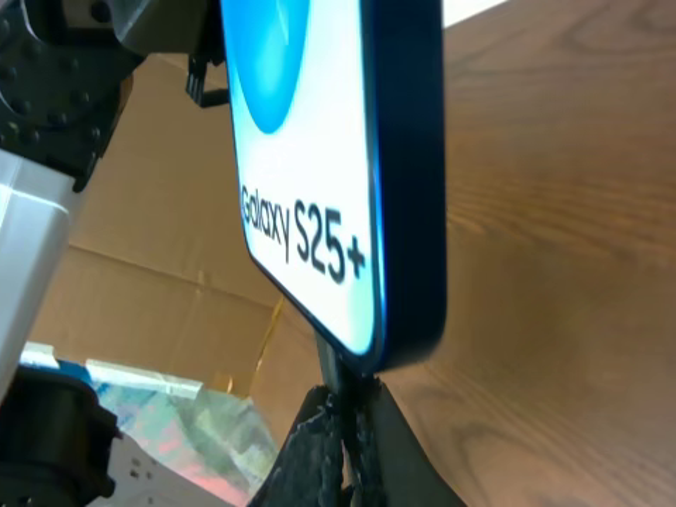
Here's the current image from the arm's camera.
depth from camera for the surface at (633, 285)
Roughly 376 millimetres.
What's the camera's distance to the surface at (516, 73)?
Roughly 592 millimetres.
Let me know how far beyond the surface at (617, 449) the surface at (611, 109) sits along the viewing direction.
Roughly 105 millimetres.
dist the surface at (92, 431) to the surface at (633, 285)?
Roughly 433 millimetres.
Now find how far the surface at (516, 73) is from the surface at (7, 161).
Roughly 577 millimetres.
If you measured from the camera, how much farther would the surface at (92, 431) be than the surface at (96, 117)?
Roughly 113 millimetres.
